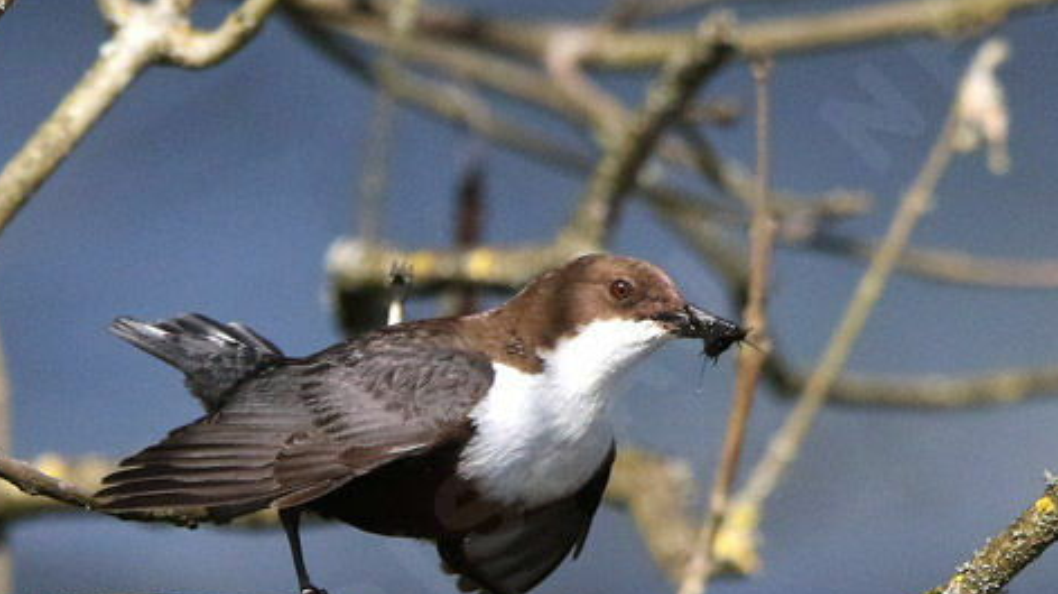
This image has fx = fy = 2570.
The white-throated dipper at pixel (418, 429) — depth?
66.0 centimeters
